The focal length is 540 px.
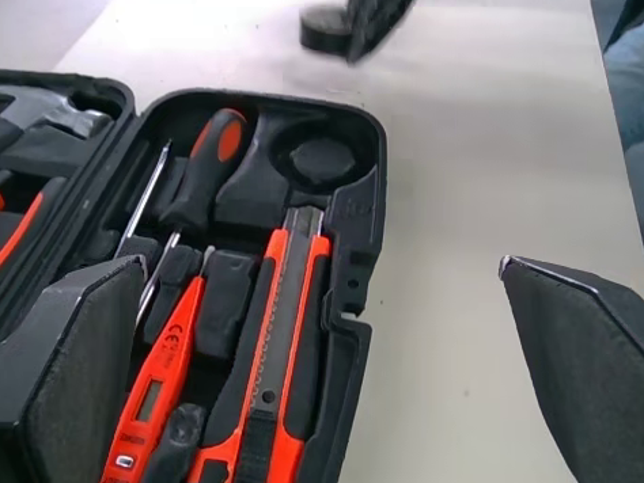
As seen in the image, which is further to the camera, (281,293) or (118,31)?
(118,31)

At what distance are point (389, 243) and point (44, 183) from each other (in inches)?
7.30

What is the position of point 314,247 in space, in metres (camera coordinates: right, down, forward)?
(-0.004, 0.003, 0.249)

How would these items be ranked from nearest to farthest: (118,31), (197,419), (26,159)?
(197,419), (26,159), (118,31)

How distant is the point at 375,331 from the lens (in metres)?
0.25

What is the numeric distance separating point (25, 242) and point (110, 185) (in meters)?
0.05

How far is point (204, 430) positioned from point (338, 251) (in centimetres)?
9.6

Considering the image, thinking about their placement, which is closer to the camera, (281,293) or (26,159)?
(281,293)

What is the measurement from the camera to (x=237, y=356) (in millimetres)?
213

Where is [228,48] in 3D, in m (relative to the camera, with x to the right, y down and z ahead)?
(-0.068, -0.142, 0.390)

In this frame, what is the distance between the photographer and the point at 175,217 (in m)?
0.26

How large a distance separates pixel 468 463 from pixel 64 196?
21.9 cm

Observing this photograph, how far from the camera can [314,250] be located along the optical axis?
9.75 inches

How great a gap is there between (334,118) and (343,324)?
0.14m

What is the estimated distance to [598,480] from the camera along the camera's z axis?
7.7cm

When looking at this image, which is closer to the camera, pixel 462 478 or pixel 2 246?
pixel 462 478

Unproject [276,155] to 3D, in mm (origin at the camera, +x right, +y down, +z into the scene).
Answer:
(-25, -47, 291)

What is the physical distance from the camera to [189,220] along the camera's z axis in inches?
10.12

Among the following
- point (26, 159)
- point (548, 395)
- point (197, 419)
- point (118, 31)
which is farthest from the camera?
point (118, 31)

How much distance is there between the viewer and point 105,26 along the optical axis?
1.360 feet

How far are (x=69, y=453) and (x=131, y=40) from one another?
398 mm

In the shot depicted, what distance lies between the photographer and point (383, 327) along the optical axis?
0.25 m

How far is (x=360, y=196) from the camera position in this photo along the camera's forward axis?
270mm
